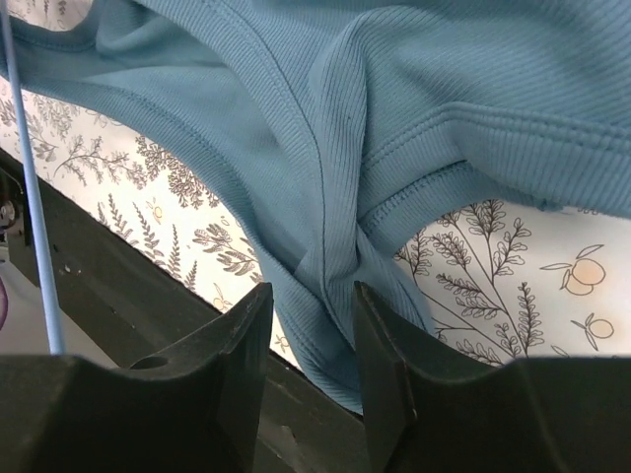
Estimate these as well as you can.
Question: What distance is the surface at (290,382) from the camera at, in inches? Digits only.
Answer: 9

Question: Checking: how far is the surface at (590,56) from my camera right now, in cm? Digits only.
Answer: 9

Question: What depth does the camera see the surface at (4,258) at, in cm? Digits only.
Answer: 43

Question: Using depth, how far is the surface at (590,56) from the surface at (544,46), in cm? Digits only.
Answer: 1

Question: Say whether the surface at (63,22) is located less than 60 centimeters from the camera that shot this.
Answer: yes

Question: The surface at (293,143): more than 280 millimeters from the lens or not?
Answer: no

